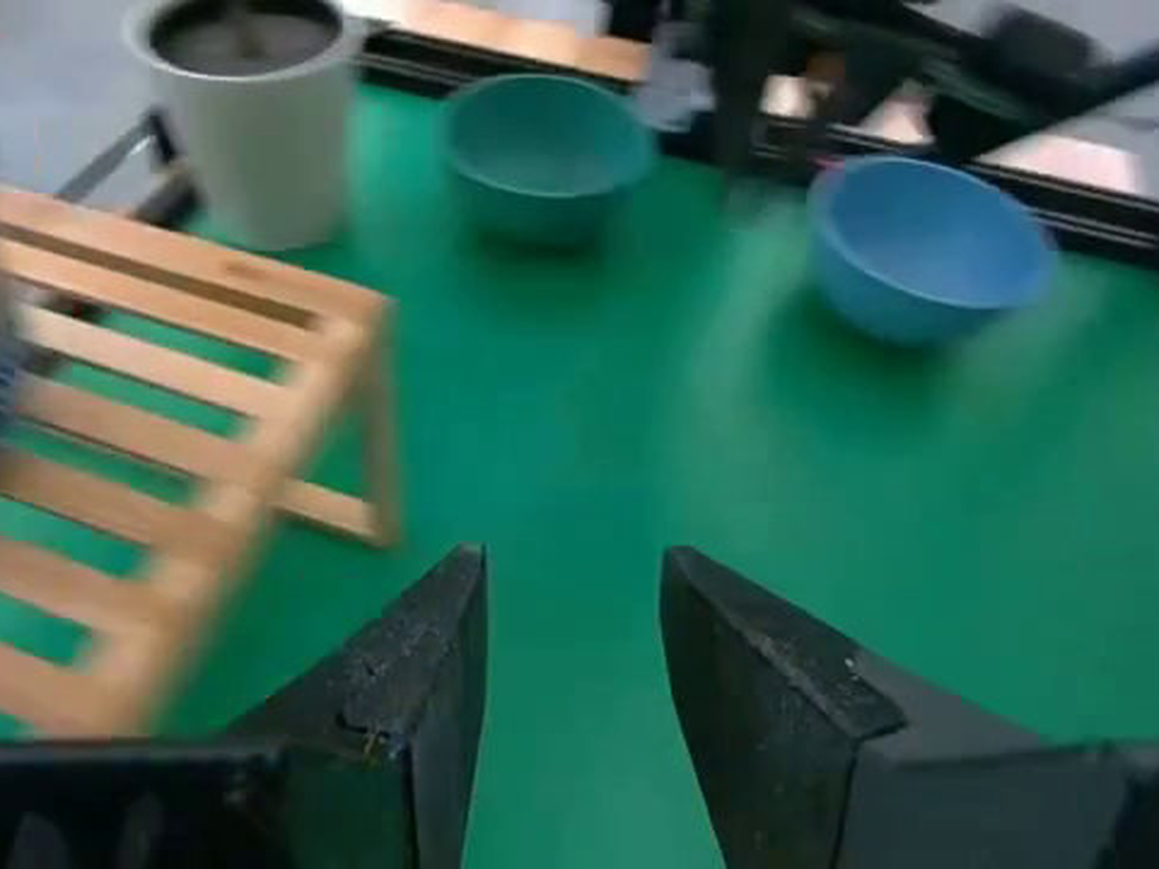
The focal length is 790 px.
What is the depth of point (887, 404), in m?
0.504
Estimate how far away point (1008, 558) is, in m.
0.441
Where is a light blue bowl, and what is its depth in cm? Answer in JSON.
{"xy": [935, 254], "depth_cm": 55.4}
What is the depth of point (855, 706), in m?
0.063
